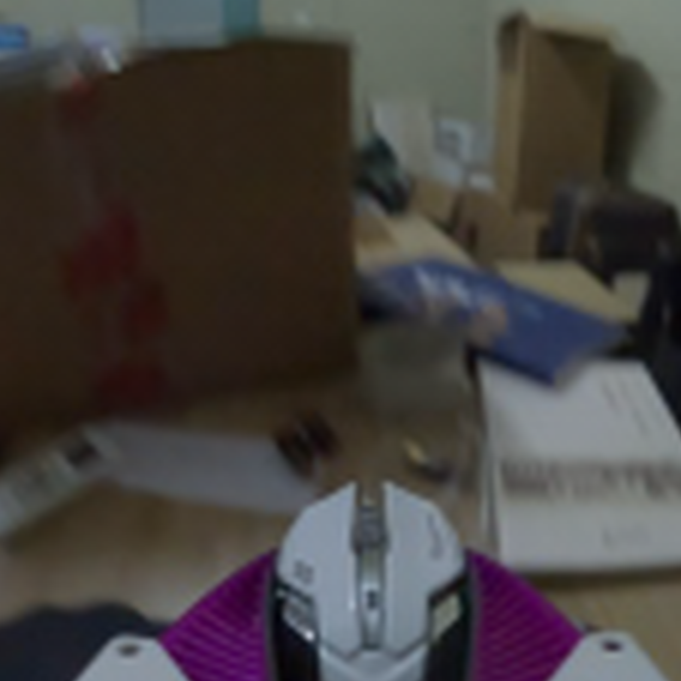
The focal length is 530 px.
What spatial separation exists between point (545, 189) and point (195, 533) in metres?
1.993

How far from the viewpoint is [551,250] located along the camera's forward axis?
69.83 inches

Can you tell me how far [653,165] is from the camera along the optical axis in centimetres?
170.7

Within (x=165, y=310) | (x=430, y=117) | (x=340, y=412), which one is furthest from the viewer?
(x=430, y=117)

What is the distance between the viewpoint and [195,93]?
0.357 metres

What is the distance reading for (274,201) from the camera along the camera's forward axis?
41.5 centimetres

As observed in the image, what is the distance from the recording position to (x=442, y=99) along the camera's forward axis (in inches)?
135.96

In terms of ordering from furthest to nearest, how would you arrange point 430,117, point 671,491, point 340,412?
1. point 430,117
2. point 340,412
3. point 671,491

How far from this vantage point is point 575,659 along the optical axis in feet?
0.283

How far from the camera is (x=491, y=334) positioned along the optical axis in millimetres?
510

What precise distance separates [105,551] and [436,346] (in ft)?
1.053

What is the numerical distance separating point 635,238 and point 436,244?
106.6 cm

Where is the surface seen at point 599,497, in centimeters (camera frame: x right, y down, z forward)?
(18.0, 10.8, 32.4)

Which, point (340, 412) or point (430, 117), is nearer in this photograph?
point (340, 412)

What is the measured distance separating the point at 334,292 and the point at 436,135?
3.130 meters

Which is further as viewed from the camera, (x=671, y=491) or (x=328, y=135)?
(x=328, y=135)

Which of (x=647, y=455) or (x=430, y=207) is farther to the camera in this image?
(x=430, y=207)

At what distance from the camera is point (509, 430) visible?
39.8 centimetres

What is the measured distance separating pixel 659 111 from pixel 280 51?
1.890 meters

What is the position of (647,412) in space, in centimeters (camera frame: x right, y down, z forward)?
(26.9, 6.1, 40.4)

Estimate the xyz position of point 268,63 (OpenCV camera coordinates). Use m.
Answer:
(-0.057, -0.212, 0.362)

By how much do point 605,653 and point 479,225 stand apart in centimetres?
245.9

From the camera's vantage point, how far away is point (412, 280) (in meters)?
0.655
